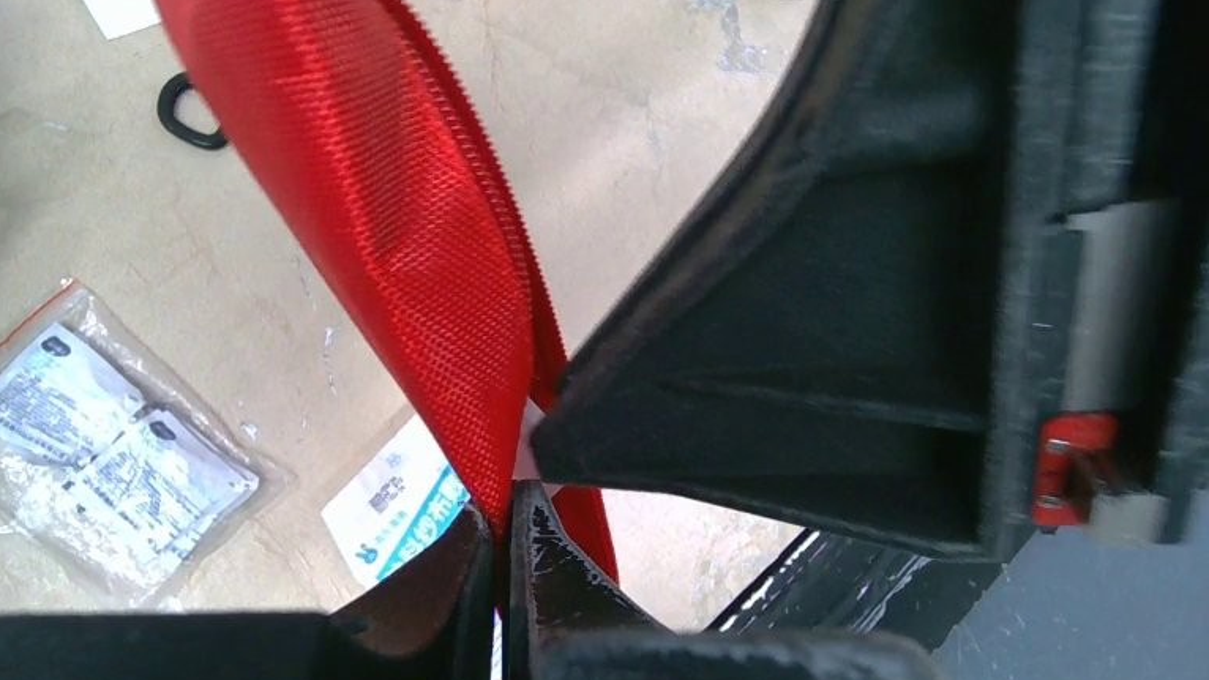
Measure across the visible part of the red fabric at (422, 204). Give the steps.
Actual size ≈ 3.2 cm
Edges: (322, 272), (494, 157)
Size in pixels = √((494 - 322)² + (272 - 157)²) = 207 px
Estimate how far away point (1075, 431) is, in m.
0.09
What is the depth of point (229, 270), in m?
0.30
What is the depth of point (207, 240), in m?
0.30
